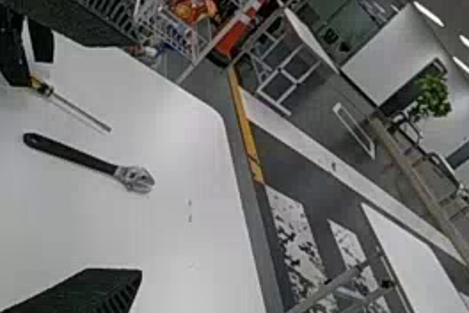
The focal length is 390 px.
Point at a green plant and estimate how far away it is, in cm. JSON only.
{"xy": [432, 105], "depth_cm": 717.4}
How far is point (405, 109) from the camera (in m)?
7.250
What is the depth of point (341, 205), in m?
3.578
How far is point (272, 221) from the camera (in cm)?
242.2
